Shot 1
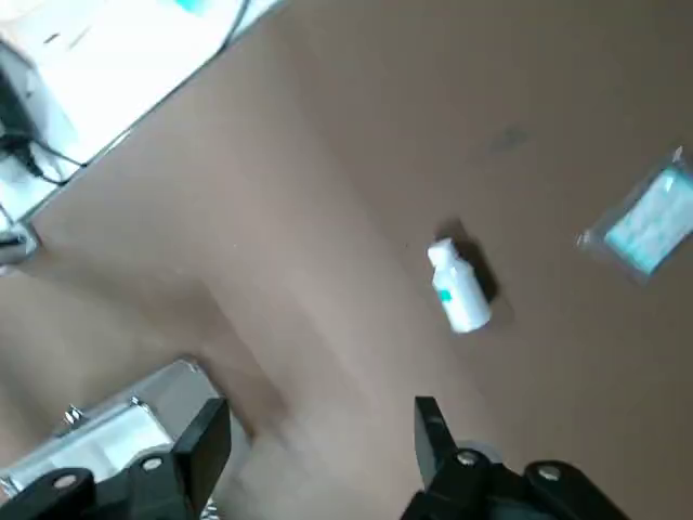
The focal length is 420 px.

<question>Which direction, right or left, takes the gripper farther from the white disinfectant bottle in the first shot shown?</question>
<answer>left</answer>
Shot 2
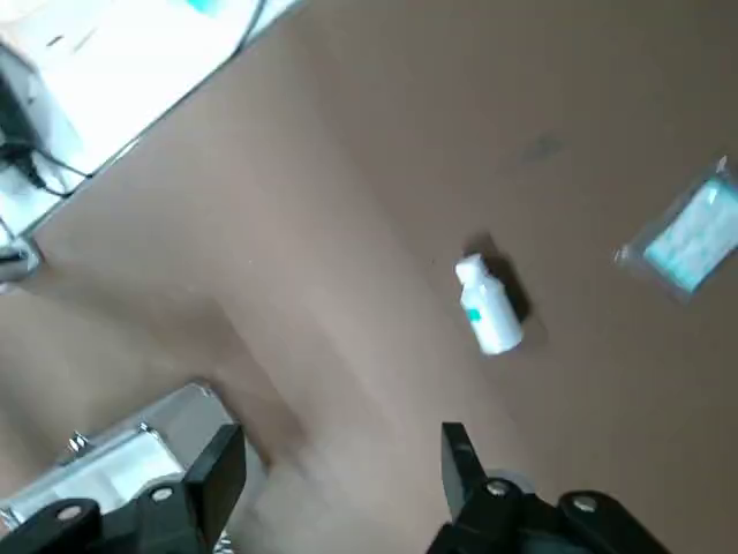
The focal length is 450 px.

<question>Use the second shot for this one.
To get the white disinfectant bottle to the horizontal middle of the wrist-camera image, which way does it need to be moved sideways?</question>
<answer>left</answer>
